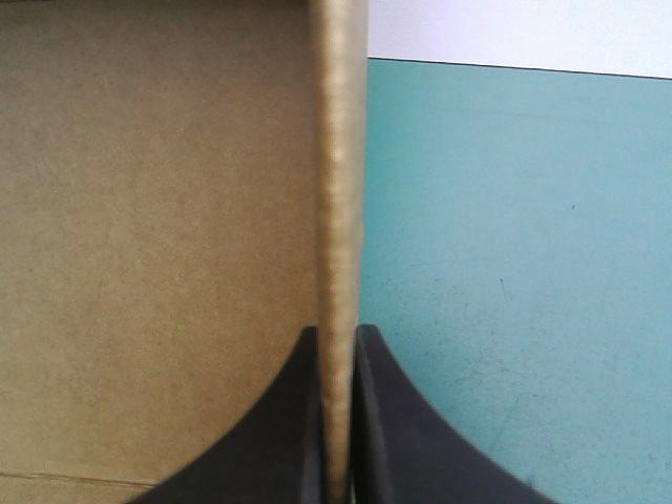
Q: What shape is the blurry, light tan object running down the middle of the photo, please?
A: A long, narrow vertical strip.
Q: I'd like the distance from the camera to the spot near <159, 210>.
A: 6.7 inches
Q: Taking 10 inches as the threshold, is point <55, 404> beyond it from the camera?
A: Nope
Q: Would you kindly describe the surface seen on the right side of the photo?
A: It is a flat, teal surface with a few small dark marks and scuffs.
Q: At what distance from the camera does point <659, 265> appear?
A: 15.9 inches
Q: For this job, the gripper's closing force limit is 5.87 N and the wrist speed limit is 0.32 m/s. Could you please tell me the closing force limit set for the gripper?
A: 5.87 N
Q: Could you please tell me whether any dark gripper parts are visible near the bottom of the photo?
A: Yes, they are.
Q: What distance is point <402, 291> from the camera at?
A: 17.2 inches
